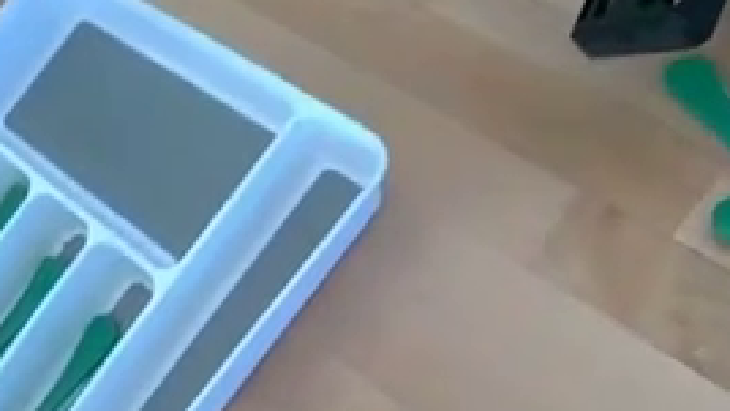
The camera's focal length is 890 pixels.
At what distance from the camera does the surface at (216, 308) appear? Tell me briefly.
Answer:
Approximately 490 millimetres.
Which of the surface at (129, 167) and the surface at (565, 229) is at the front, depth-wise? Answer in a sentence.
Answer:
The surface at (565, 229) is closer to the camera.
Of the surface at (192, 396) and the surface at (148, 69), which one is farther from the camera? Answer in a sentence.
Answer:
The surface at (148, 69) is the more distant one.
